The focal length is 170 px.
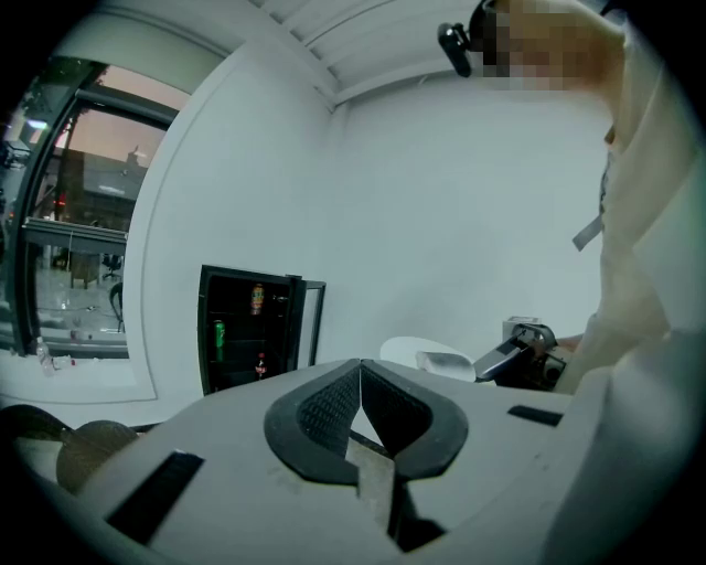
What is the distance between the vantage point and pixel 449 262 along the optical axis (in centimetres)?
70.8

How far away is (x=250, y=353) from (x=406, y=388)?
0.991 metres

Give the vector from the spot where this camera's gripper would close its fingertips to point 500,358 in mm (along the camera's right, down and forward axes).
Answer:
(181, 46, 55)

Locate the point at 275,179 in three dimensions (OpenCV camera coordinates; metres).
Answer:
(-0.507, -0.653, 0.901)

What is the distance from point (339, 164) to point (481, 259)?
1147mm

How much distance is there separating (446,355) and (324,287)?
0.893 m

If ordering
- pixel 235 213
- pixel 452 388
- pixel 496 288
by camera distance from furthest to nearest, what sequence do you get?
pixel 235 213
pixel 496 288
pixel 452 388

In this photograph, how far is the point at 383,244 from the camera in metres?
0.884

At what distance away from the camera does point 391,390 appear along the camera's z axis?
0.075m

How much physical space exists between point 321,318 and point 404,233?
28.14 inches

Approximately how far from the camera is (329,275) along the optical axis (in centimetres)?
105.0

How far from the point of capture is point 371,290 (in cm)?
89.6

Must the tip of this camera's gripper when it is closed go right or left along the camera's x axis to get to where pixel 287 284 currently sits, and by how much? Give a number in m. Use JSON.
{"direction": "left", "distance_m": 0.289}

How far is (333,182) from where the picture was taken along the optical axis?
1.116m

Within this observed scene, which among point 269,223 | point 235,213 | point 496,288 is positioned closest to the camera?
point 496,288

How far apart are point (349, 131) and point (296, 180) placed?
65.3 centimetres

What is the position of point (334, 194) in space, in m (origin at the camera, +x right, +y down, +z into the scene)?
(-0.144, -0.618, 1.095)

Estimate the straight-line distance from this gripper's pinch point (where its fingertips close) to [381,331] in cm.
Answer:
77.5

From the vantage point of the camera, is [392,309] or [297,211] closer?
[392,309]

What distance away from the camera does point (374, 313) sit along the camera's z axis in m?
0.874

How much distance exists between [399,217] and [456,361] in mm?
808

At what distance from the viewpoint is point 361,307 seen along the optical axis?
917 millimetres

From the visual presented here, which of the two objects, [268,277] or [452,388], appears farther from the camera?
[268,277]

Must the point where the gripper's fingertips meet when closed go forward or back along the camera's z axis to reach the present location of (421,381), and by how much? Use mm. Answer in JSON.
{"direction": "back", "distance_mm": 35}

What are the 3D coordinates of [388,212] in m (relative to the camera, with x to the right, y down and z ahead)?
(0.188, -0.390, 0.883)

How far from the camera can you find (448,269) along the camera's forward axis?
27.87 inches

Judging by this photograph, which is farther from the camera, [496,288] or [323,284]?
[323,284]
